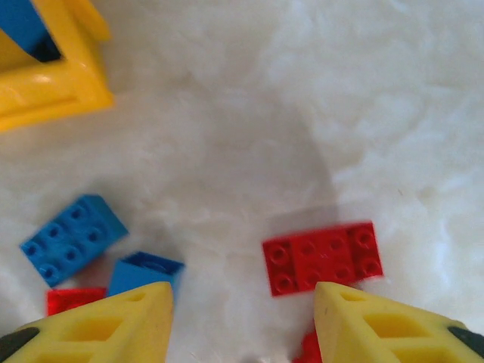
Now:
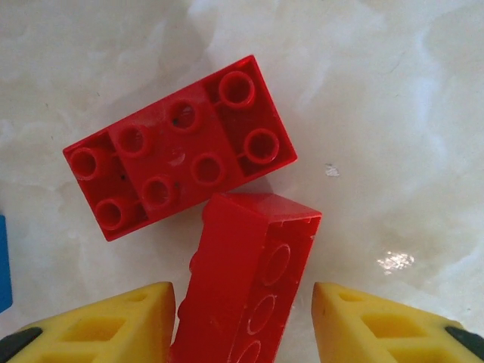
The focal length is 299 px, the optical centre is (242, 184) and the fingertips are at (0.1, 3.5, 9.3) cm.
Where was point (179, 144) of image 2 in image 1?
[330, 257]
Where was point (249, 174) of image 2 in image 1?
[360, 279]
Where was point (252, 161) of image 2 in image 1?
[365, 274]
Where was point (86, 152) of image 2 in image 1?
[279, 249]
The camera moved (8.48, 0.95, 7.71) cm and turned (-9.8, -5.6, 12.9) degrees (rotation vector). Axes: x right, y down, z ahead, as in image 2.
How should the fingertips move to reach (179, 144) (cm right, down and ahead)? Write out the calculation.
Same point in image 1: (330, 257)
Lens distortion: small
Without the rotation = (330, 257) rotated by (9.8, 5.6, -12.9) degrees = (369, 182)
Shift in x = 369 - 179 = 190 px
Pixels from centre = 369 - 242 = 127 px
Depth = (focal length * move right - pixels from centre * move ahead) / shift = (299 * 8.48 - 127 * 7.71) / 190 = (2535.52 - 979.17) / 190 = 1556.35 / 190 = 8.2 cm
Right of the camera = (x - centre x) * depth / focal length = (179 - 242) * 8.2 / 299 = -1.7 cm
Down from the camera = (y - centre y) * depth / focal length = (144 - 184) * 8.2 / 299 = -1.1 cm
From the fingertips = (right, down, depth) - fingertips = (-1.7, -1.1, 8.2) - (0.1, 3.5, 9.3) = (-1.8, -4.6, -1.1) cm
Between the fingers? no
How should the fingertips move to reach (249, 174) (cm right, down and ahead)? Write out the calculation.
Same point in image 1: (360, 279)
Lens distortion: small
Without the rotation = (360, 279) rotated by (9.8, 5.6, -12.9) degrees = (404, 197)
Shift in x = 404 - 249 = 155 px
Pixels from centre = 404 - 242 = 162 px
Depth = (focal length * move right - pixels from centre * move ahead) / shift = (299 * 8.48 - 162 * 7.71) / 155 = (2535.52 - 1249.02) / 155 = 1286.5 / 155 = 8.3 cm
Right of the camera = (x - centre x) * depth / focal length = (249 - 242) * 8.3 / 299 = 0.2 cm
Down from the camera = (y - centre y) * depth / focal length = (174 - 184) * 8.3 / 299 = -0.3 cm
From the fingertips = (right, down, depth) - fingertips = (0.2, -0.3, 8.3) - (0.1, 3.5, 9.3) = (0.1, -3.8, -1.0) cm
Between the fingers? no
